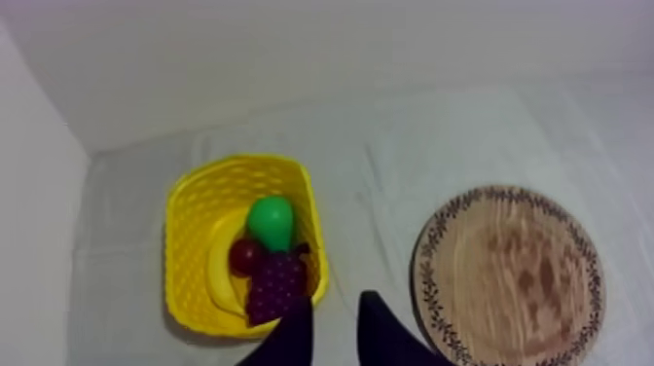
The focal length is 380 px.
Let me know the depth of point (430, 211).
55.7 cm

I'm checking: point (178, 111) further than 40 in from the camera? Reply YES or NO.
NO

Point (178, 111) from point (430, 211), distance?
47.2 cm

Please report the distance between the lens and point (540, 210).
54.1 cm

